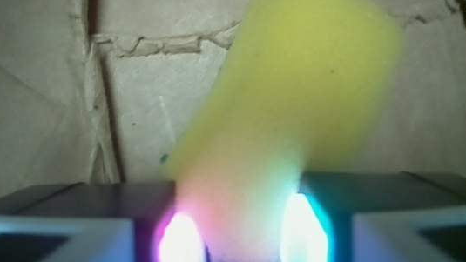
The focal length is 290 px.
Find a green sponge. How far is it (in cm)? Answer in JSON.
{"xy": [302, 79], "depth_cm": 7.6}
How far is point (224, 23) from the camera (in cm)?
7.7
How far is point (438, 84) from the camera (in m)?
0.08
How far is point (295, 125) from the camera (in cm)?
7.5
